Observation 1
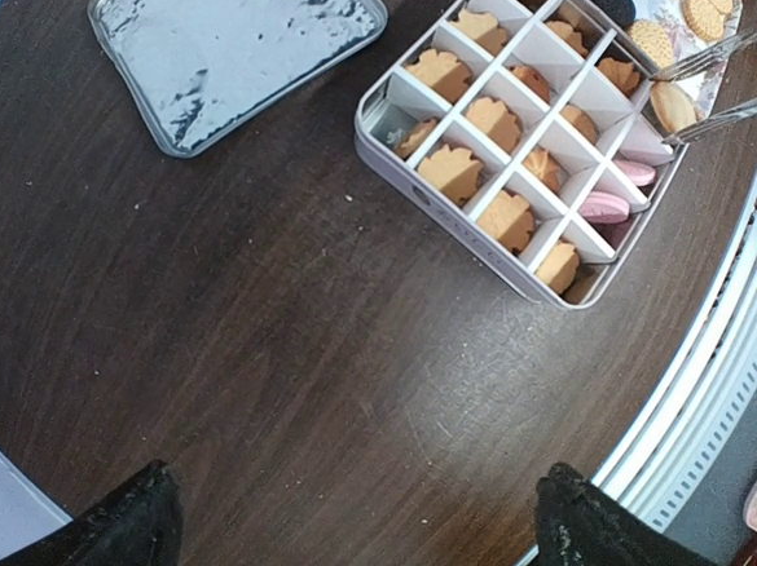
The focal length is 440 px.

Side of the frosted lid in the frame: left.
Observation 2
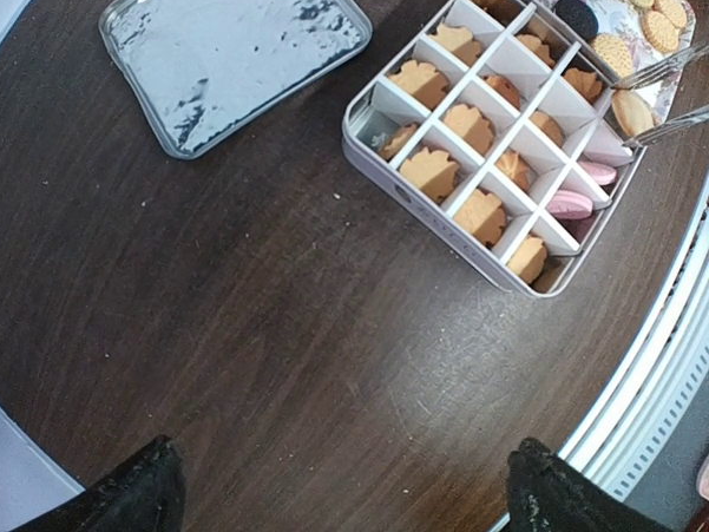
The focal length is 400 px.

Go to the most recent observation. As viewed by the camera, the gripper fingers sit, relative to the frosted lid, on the right.
